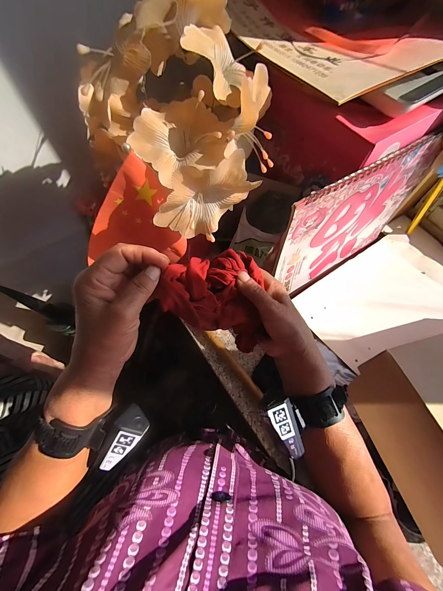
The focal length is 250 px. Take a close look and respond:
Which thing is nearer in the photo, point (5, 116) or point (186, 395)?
point (5, 116)

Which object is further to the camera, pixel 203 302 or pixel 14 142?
pixel 14 142

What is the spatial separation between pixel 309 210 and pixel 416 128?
7.78 inches

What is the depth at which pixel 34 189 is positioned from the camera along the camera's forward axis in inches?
19.58

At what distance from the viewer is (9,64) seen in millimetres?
361

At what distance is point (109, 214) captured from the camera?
316mm

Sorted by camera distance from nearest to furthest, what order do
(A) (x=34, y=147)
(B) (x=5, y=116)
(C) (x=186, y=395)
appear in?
(B) (x=5, y=116) < (A) (x=34, y=147) < (C) (x=186, y=395)

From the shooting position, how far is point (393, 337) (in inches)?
18.12

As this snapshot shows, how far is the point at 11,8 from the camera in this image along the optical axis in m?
0.329

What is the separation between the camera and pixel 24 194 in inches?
19.54

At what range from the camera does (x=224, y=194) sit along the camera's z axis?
299mm

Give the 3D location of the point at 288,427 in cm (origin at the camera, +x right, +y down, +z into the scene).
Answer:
(7.3, 14.6, 27.5)

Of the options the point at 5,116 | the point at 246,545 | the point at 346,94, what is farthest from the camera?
the point at 5,116

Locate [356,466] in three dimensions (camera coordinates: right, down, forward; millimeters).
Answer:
(149, 189, 275)

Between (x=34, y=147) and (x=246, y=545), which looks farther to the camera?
(x=34, y=147)

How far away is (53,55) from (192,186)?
0.364 m

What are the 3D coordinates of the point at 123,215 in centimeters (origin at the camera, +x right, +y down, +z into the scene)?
(-12.7, -10.3, 32.4)

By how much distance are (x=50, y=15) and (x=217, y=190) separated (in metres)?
0.368

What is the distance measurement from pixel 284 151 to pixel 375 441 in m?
0.465

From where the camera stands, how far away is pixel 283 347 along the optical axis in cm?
28.3

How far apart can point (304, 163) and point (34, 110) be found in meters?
0.454

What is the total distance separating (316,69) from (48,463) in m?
0.497

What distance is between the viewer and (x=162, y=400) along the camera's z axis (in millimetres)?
1184
